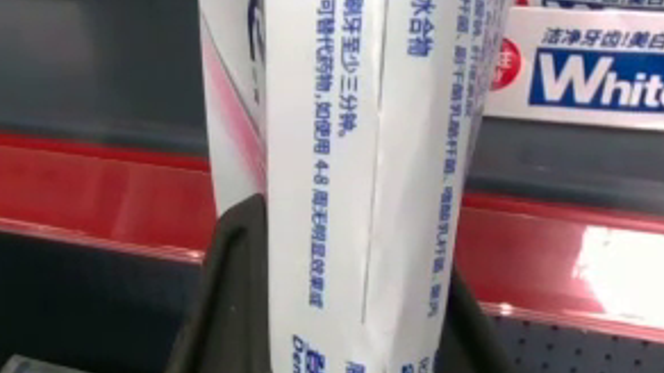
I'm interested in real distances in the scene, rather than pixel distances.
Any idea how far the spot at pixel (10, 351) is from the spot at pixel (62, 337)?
2.3 inches.
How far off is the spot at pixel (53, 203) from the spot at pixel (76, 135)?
1.2 inches.
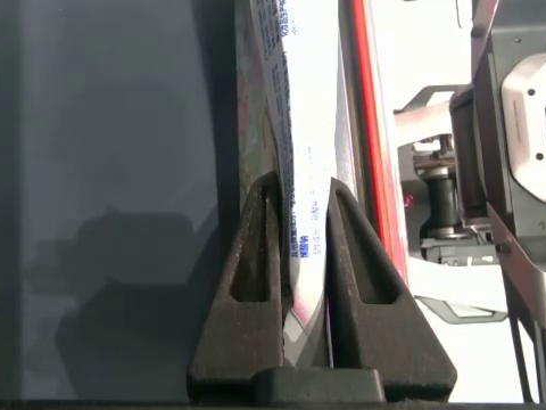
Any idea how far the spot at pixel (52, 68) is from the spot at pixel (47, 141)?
1.4 inches.
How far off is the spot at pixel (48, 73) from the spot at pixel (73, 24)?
1.0 inches.
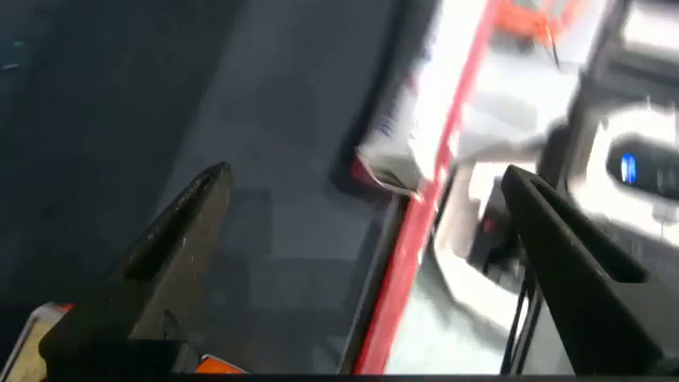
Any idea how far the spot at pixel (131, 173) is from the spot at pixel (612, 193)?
18.0 inches.
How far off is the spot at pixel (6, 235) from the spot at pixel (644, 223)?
22.2 inches.
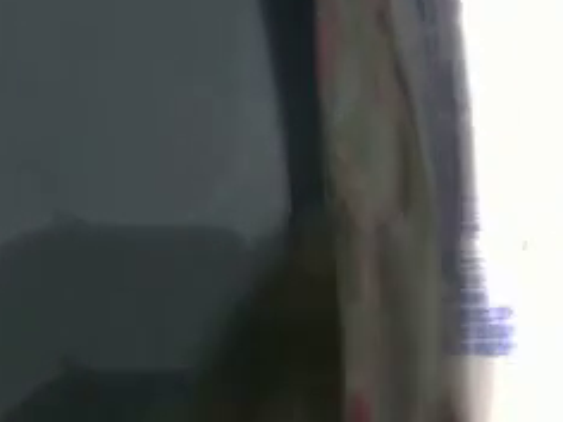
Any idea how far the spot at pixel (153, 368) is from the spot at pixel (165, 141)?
1.7 inches.
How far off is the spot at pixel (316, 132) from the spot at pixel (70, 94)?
1.9 inches.
